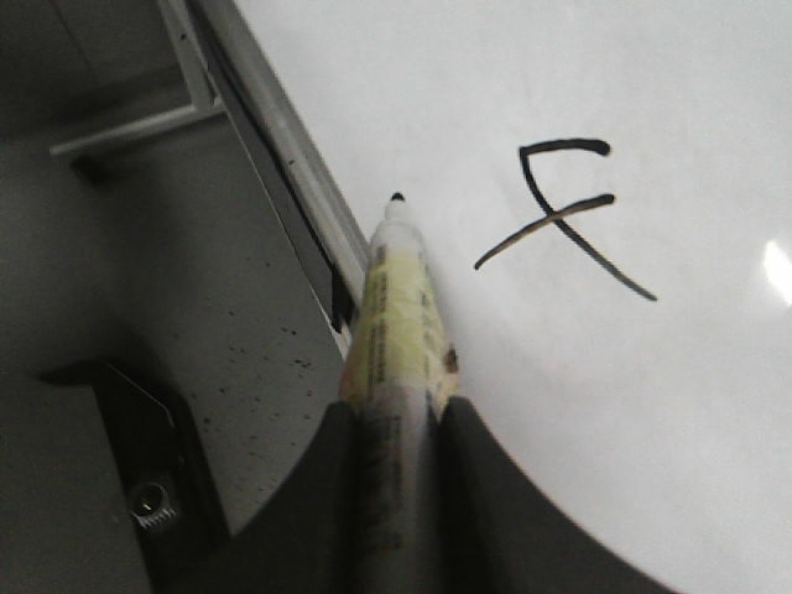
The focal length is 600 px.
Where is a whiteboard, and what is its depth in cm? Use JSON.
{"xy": [645, 411], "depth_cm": 20.7}
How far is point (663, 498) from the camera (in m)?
0.206
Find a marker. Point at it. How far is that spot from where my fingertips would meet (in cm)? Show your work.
Where the fingertips would meet: at (404, 448), depth ≈ 11.7 cm
Marker: at (400, 370), depth ≈ 11.9 cm
Forward = object depth - fingertip depth = 11.9 - 11.7 = 0.2 cm
Right of the fingertips ≈ -0.1 cm
Down from the fingertips ≈ -1.5 cm
Total distance = √(forward² + right² + down²) = √(0.2² + (-0.1)² + (-1.5)²) = 1.5 cm
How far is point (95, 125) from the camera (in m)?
1.189
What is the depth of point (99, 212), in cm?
115.6
